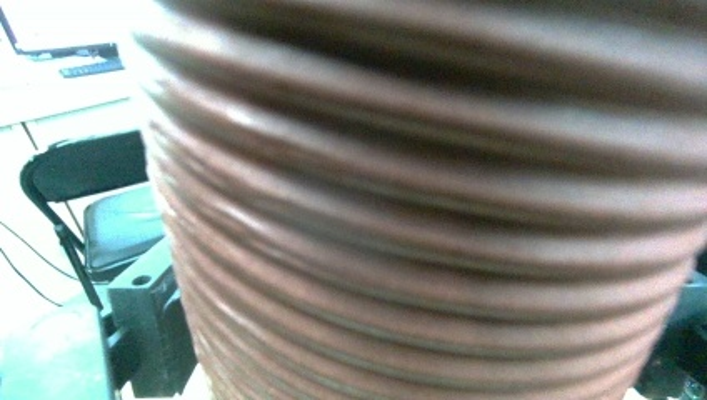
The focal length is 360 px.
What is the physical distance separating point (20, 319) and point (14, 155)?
504 millimetres

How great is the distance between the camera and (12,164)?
3.614 feet

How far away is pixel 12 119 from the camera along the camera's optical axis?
1.09m

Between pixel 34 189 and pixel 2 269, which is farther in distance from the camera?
pixel 2 269

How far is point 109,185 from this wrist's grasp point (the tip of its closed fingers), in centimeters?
98.7

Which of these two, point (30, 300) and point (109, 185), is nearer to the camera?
point (109, 185)

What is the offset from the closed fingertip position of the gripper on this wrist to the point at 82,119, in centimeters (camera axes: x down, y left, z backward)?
(-28.0, 92.0, -109.1)

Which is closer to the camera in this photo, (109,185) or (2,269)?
(109,185)

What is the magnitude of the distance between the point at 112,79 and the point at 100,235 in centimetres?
68.6

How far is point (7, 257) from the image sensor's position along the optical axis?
1.12 m

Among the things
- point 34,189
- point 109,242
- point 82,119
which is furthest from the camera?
point 82,119

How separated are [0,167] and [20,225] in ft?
0.62

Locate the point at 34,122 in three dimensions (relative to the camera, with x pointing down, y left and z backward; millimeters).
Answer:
(-243, 995, -1118)

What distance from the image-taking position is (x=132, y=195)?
3.925 ft

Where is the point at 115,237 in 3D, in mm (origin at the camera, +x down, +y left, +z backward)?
(106, 676, -1021)

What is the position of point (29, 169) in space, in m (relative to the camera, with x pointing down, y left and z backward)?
(-0.066, 0.686, -0.759)

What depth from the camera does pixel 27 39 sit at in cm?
130.2

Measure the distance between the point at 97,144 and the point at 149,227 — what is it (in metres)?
0.34

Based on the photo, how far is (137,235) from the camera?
40.30 inches

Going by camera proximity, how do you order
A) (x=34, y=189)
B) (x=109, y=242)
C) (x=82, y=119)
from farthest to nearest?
(x=82, y=119), (x=109, y=242), (x=34, y=189)

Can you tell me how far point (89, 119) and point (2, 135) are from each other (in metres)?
0.22

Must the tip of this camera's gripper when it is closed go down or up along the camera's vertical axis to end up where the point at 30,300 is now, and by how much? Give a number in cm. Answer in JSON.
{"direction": "down", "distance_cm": 31.7}

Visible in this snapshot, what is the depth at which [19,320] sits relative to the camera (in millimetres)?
1107

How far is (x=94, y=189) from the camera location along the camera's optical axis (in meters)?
0.87

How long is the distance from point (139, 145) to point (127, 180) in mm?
117

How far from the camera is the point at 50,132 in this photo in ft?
3.78
